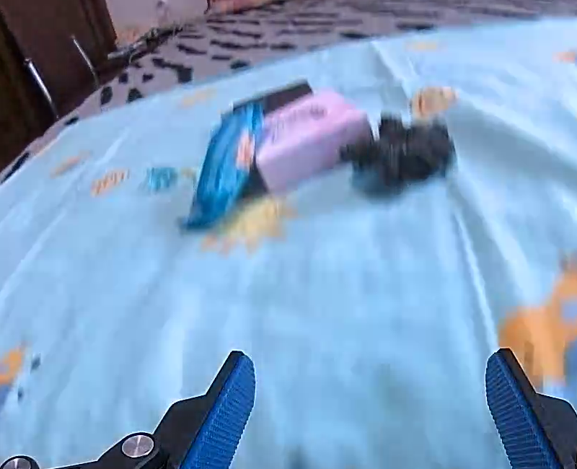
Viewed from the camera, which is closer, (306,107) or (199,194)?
(199,194)

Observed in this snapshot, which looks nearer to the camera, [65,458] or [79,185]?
[65,458]

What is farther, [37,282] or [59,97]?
[59,97]

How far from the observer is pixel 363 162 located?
0.235 metres

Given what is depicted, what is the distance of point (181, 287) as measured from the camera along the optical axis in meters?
0.221

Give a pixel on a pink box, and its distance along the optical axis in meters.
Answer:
(310, 140), 0.265 meters

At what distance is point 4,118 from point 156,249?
4.788 ft

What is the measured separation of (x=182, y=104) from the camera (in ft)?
1.790

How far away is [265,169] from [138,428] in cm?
16.3

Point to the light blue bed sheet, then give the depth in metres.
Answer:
(368, 295), 0.174 metres

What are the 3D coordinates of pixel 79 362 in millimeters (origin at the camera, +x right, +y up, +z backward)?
(-108, -62, -201)

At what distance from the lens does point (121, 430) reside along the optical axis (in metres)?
0.163

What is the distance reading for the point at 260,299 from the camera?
0.644ft

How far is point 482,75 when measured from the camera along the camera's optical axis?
33.3 centimetres

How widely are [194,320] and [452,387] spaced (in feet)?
0.386

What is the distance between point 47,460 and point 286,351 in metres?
0.128

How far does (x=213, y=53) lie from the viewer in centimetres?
88.6

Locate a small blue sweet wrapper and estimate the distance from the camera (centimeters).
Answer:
[162, 180], 34.5 centimeters

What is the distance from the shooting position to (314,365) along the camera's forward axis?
0.516ft

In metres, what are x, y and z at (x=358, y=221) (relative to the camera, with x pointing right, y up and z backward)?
(0.035, 0.007, -0.220)
